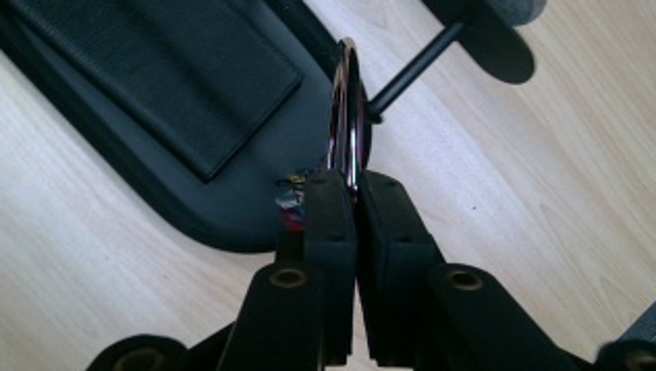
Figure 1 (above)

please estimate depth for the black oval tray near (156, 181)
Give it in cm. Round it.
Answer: Its depth is about 30 centimetres.
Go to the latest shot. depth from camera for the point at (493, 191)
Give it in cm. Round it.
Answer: The camera is 33 centimetres from the point at (493, 191).
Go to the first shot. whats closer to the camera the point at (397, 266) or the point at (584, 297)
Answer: The point at (397, 266) is in front.
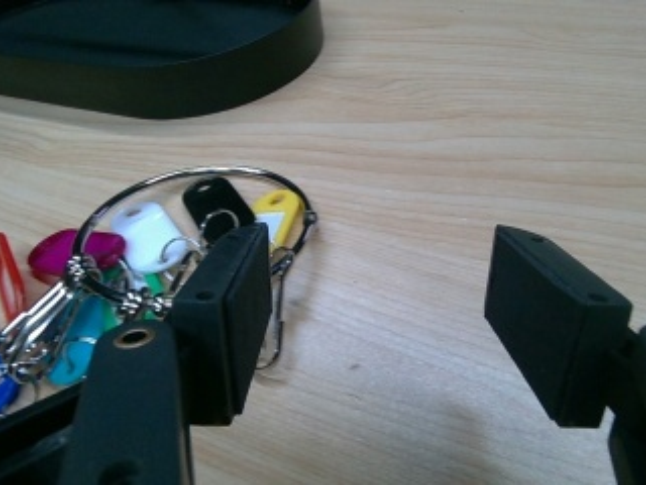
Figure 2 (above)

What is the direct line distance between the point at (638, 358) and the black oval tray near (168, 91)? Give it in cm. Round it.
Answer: roughly 23 centimetres
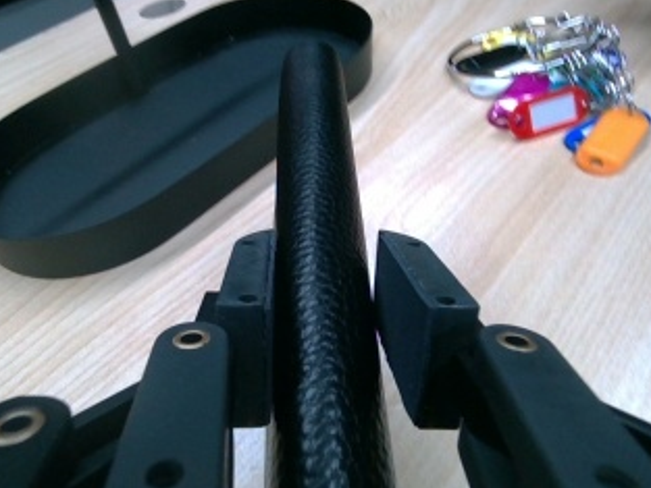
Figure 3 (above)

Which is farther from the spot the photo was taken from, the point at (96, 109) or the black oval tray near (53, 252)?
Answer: The point at (96, 109) is the more distant one.
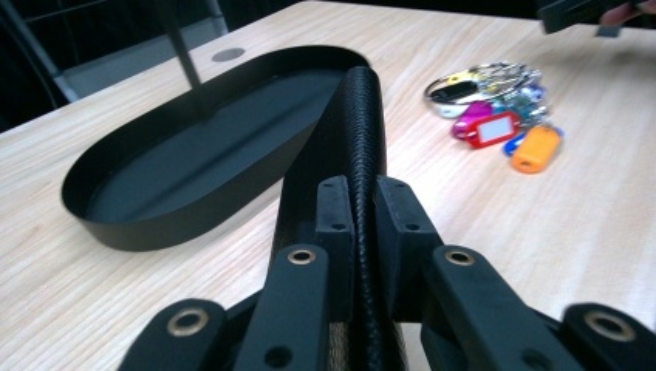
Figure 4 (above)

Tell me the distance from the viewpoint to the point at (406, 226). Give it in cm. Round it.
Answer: 8 centimetres or so.
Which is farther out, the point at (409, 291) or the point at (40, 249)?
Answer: The point at (40, 249) is more distant.
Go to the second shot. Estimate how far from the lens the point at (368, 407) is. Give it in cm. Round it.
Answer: The camera is 12 centimetres from the point at (368, 407).
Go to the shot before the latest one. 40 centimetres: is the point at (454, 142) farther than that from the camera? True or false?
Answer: False.
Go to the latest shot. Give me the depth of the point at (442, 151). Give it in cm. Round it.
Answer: 27 centimetres.
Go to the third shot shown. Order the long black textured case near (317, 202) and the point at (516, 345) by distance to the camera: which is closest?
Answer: the point at (516, 345)
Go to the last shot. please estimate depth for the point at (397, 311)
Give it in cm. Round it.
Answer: The depth is 8 centimetres.
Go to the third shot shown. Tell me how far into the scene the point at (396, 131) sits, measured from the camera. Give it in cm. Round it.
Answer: Roughly 28 centimetres.
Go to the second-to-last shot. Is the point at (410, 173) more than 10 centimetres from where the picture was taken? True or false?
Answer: True.
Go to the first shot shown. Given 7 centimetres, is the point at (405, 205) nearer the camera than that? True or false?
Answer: False.
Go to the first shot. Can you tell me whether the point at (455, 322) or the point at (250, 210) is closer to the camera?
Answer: The point at (455, 322) is the nearer one.
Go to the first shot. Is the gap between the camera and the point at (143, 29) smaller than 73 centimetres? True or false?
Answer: True.
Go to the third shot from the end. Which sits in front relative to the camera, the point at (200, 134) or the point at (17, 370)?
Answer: Pretty sure it's the point at (17, 370).
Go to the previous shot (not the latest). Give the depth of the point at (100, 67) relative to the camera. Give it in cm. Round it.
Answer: Looks like 31 centimetres.
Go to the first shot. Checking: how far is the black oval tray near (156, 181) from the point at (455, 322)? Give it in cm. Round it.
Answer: Estimated: 27 centimetres.
